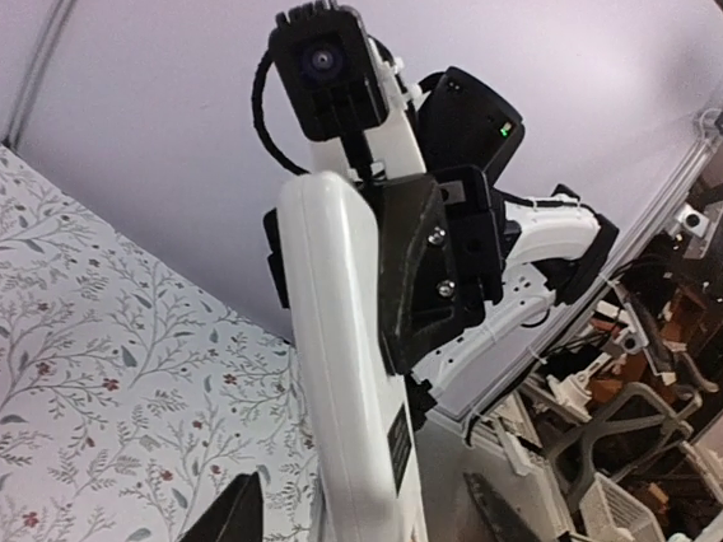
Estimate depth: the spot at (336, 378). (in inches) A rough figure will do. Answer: 4
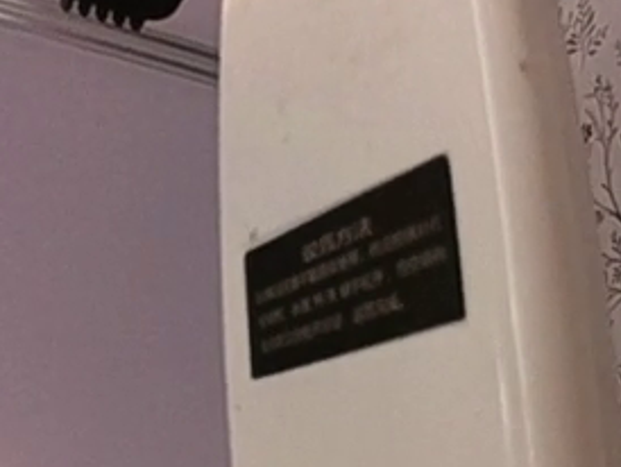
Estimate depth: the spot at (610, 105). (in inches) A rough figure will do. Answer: 18
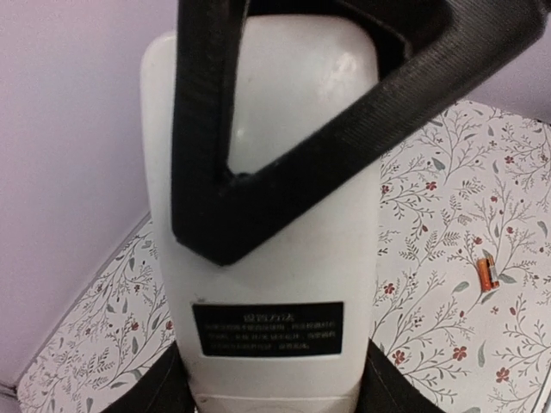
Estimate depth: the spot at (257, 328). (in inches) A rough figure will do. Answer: 3
